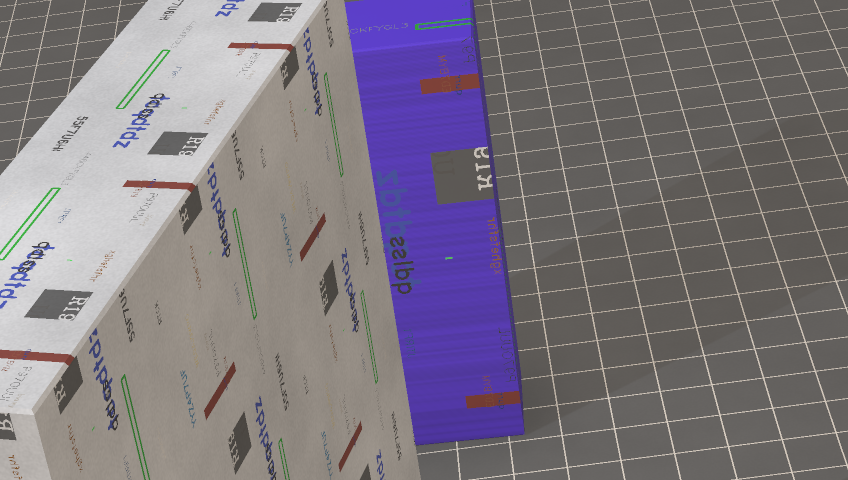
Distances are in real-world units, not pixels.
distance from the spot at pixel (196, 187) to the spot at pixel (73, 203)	1.1 inches.
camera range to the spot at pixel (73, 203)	20.7 inches.
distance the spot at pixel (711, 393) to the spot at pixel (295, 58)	14.0 inches.
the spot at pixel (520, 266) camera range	38.8 inches.
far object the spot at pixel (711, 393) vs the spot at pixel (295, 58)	The spot at pixel (711, 393).
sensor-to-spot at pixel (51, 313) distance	19.2 inches.
